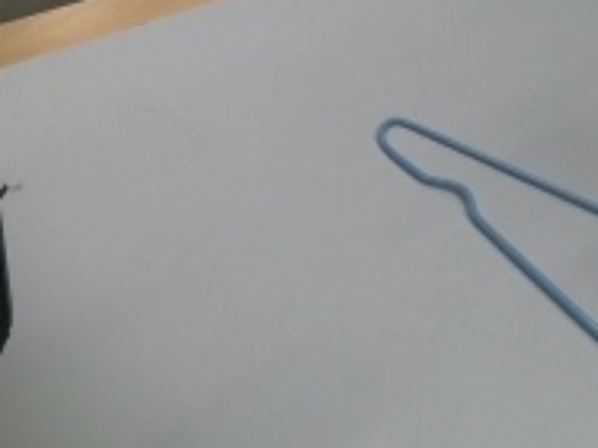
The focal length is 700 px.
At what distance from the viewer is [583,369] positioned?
0.303m

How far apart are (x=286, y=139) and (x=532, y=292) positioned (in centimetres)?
15.5

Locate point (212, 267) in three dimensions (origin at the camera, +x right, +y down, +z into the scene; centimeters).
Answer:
(-4.1, 2.0, 32.6)

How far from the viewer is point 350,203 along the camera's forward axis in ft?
1.198

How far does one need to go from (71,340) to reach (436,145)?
23.0 cm

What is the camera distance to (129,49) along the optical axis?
459 millimetres

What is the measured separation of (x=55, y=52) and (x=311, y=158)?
19.8 cm

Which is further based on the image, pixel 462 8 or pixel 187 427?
pixel 462 8

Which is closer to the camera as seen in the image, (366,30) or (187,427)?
(187,427)

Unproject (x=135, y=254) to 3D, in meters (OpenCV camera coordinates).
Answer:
(-0.078, 0.014, 0.327)

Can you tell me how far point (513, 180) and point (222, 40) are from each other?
21.9 centimetres

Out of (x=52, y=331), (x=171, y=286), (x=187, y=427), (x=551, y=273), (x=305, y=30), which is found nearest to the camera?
(x=187, y=427)

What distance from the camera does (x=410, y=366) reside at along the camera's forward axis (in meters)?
0.297

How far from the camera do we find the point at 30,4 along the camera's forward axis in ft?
5.498

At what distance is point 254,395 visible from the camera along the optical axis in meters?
0.280

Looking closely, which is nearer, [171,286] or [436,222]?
[171,286]

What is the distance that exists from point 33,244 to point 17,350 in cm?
6.0

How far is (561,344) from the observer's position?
0.312 meters

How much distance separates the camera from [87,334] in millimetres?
293

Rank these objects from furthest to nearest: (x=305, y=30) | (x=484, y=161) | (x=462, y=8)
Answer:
1. (x=462, y=8)
2. (x=305, y=30)
3. (x=484, y=161)

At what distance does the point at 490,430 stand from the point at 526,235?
116 mm

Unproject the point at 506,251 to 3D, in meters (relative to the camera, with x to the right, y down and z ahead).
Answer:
(0.100, 0.012, 0.348)

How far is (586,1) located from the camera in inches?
21.86
